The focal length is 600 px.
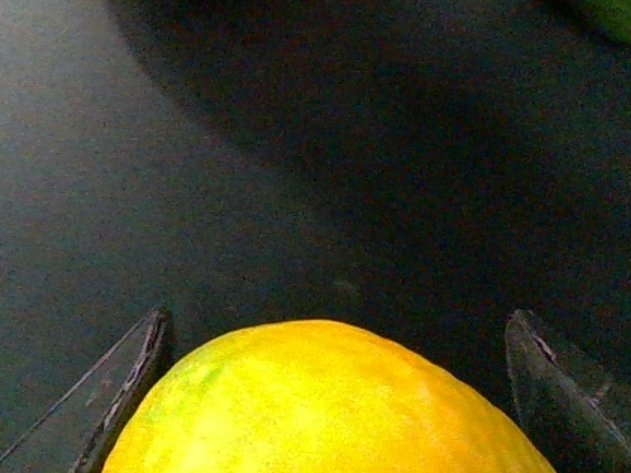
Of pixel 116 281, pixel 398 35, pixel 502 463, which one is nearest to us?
pixel 502 463

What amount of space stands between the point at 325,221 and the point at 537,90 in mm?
58

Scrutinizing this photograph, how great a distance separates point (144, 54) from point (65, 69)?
0.70 inches

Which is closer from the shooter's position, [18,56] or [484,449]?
[484,449]

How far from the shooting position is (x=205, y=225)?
0.120 meters

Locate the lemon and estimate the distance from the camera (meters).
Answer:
(328, 446), 0.061 meters

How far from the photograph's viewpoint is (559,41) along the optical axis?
0.455 feet

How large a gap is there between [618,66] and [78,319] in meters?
0.130

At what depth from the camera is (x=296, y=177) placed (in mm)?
126

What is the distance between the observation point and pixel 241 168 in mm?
125

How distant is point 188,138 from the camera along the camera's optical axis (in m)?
0.125

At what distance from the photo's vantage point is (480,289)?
0.124 m

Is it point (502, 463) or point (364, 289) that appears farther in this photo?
point (364, 289)

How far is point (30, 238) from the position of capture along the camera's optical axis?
11.7 cm

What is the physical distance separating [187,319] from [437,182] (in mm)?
60

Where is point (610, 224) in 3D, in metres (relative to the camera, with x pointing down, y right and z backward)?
(-0.003, 0.063, -0.130)

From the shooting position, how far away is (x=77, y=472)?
2.59 inches

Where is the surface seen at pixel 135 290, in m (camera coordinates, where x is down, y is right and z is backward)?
(0.010, -0.035, -0.115)
